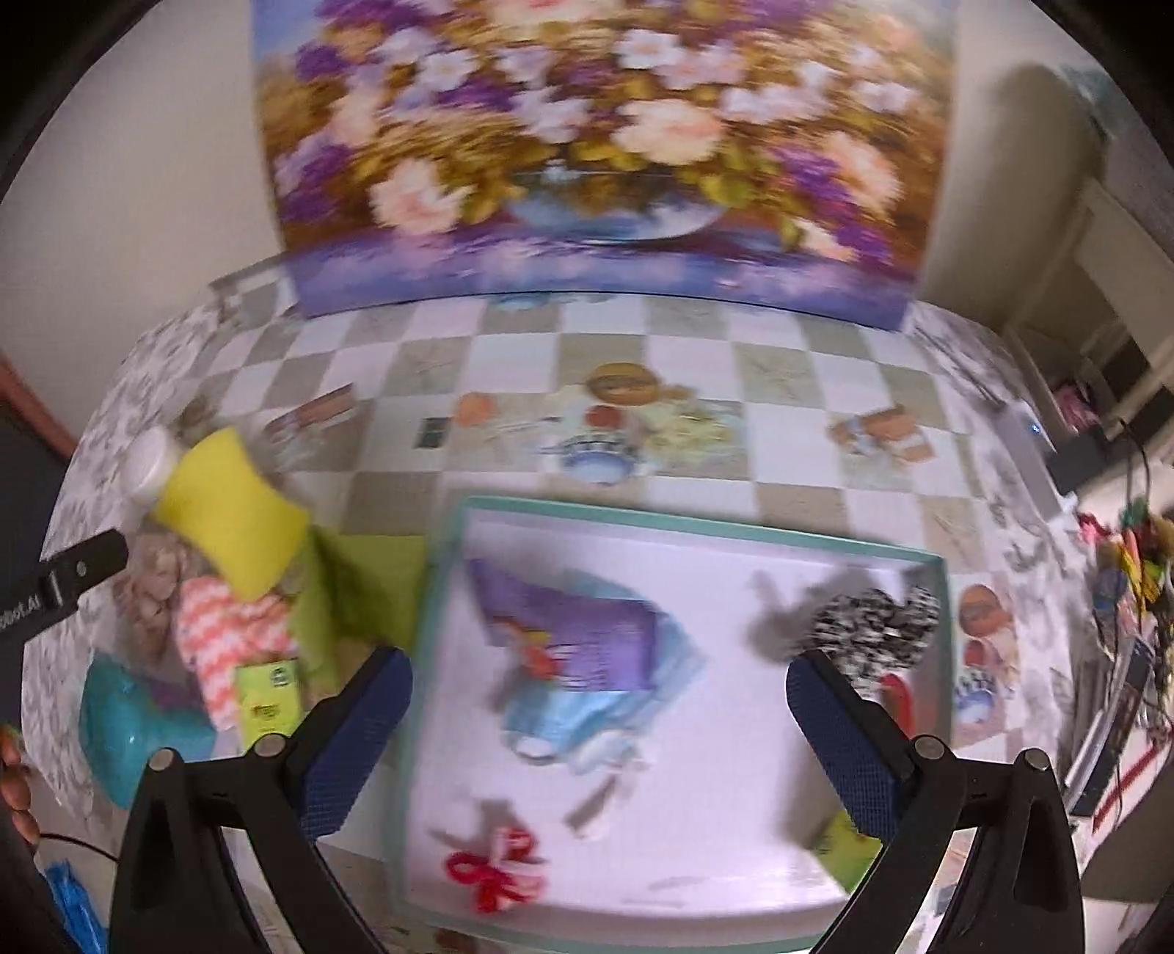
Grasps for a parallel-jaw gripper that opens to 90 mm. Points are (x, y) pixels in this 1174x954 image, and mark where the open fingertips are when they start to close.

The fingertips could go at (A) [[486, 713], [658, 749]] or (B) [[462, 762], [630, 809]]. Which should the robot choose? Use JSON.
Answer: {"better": "A", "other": "misses"}

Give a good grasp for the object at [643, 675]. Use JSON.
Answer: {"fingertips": [[511, 679], [597, 580]]}

